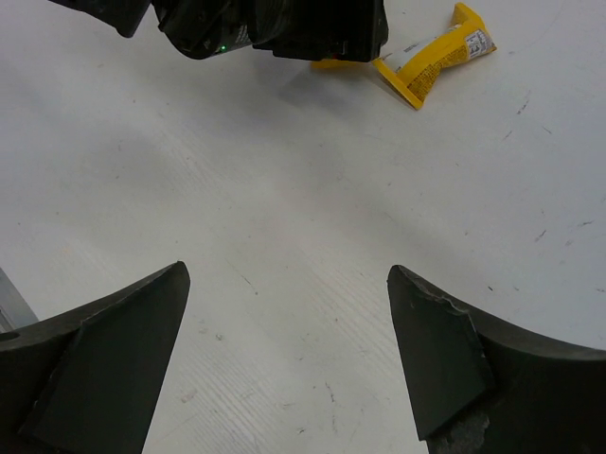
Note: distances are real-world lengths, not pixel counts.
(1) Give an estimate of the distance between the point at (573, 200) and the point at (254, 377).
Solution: The vector from the point at (573, 200) to the point at (254, 377) has a length of 12.8 in.
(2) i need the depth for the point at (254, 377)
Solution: Looking through the camera, the point at (254, 377) is about 11.9 in away.
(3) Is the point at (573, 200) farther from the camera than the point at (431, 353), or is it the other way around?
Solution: Out of the point at (573, 200) and the point at (431, 353), the one further from the camera is the point at (573, 200).
